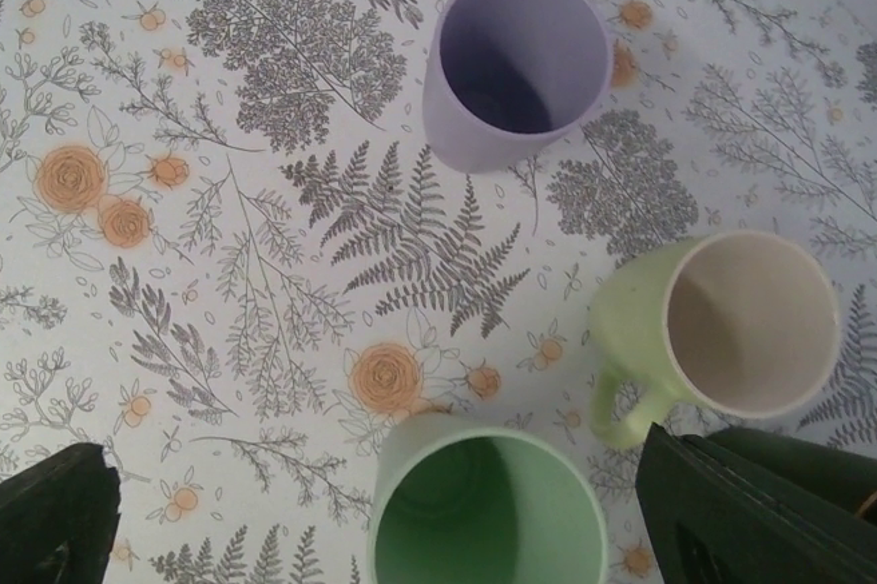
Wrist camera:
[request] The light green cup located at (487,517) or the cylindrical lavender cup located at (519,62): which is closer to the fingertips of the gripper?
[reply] light green cup
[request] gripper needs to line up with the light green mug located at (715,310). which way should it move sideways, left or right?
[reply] right
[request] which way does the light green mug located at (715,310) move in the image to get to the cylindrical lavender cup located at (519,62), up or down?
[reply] up
